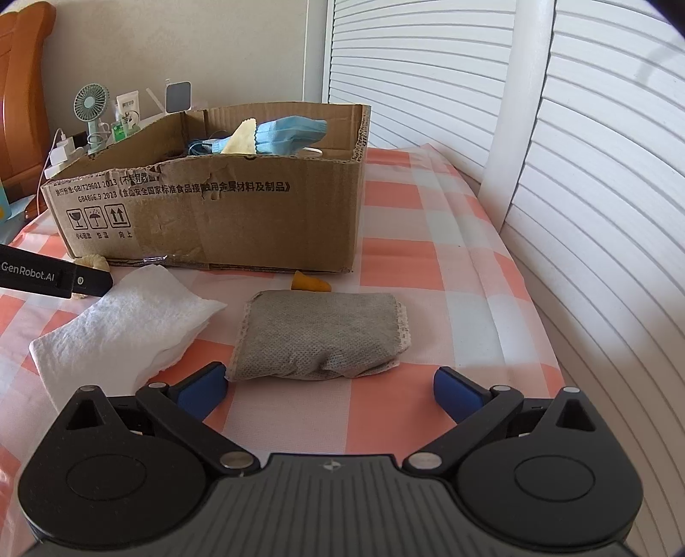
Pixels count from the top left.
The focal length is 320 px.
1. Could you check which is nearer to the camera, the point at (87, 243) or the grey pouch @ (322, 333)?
The grey pouch @ (322, 333)
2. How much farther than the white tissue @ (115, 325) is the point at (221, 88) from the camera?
0.613m
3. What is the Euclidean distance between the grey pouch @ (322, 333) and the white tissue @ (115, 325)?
0.124m
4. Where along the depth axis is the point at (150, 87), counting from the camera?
0.675m
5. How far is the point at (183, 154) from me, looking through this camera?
0.318m
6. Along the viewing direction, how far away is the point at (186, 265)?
0.202m
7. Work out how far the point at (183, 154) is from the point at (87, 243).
0.175m
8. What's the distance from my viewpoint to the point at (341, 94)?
0.747m
